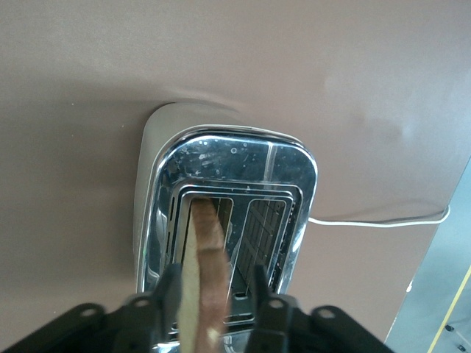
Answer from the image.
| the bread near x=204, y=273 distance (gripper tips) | 0.023 metres |
